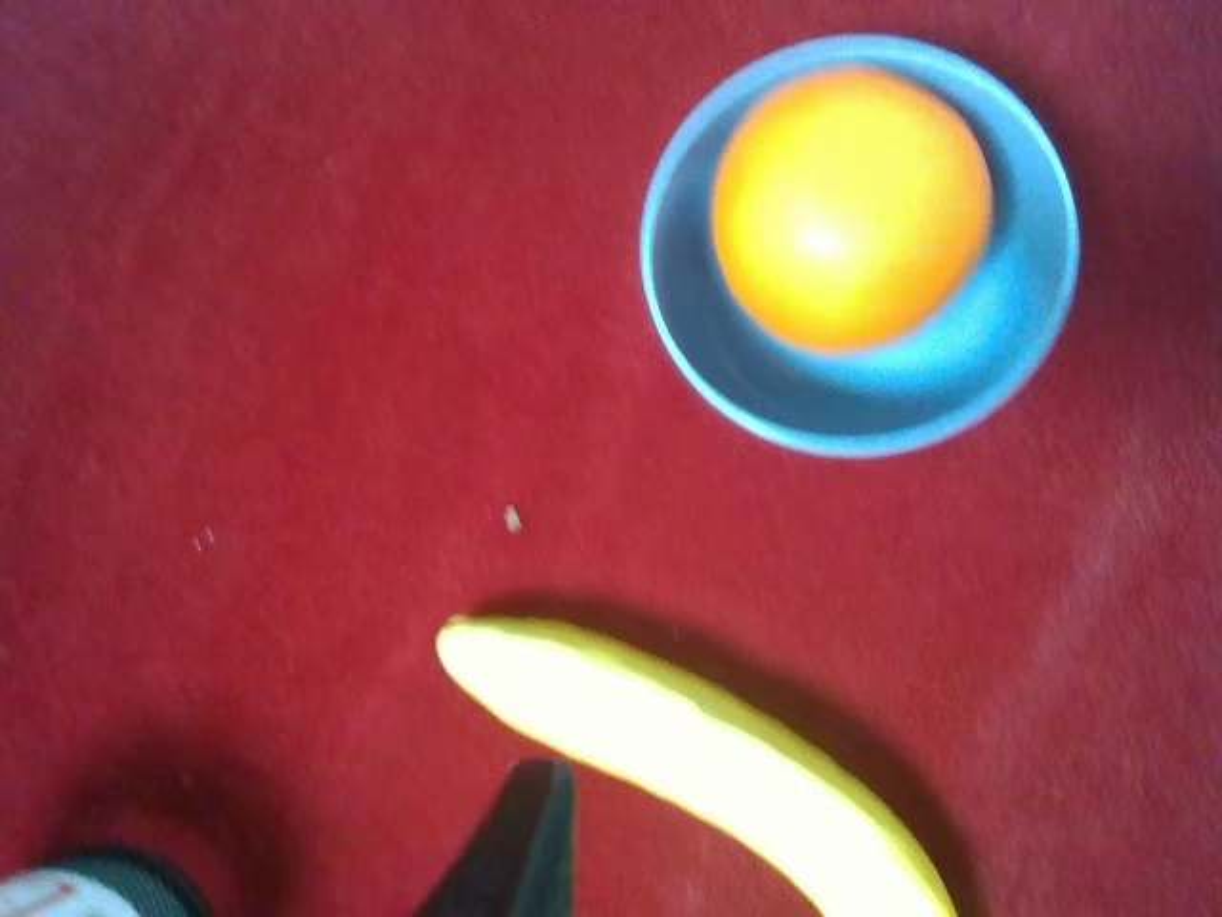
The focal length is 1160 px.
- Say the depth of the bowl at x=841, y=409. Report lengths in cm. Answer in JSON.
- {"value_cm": 35.8}
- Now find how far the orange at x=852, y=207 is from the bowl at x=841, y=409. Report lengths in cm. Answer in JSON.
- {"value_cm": 6.4}
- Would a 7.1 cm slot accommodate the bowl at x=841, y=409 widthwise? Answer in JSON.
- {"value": false}
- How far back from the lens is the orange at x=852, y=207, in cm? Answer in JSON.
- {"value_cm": 32.6}
